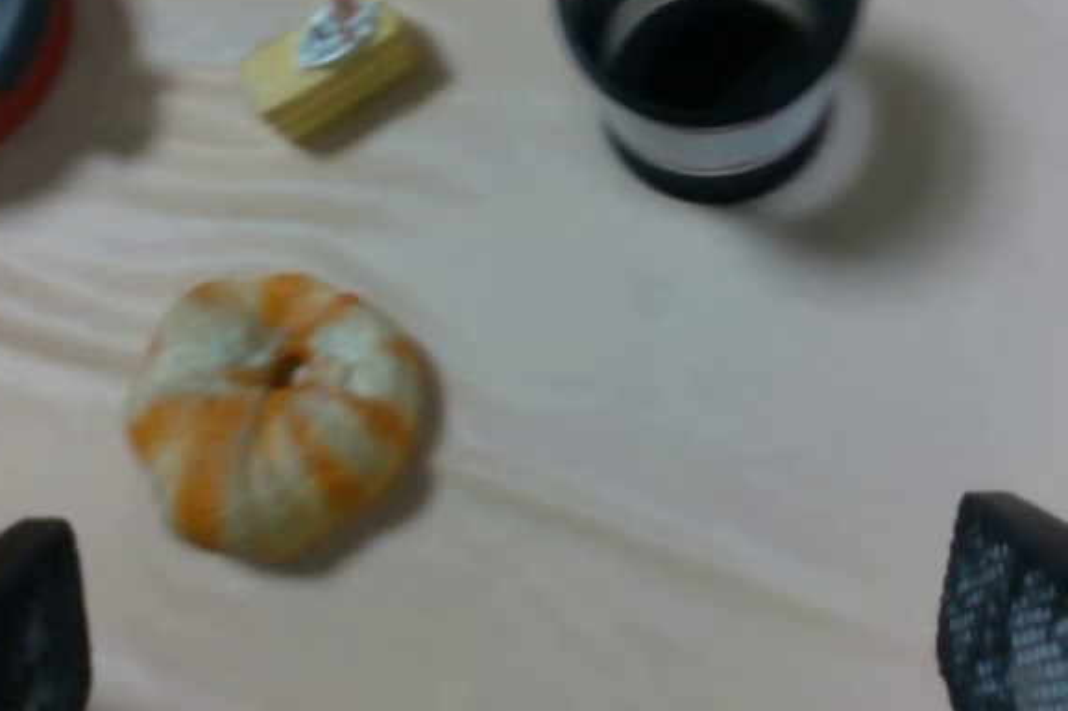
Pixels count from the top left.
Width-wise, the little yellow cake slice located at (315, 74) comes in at 1.5 inches.
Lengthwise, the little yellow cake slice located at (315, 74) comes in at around 2.5 inches.
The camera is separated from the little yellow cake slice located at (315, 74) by 16.6 inches.
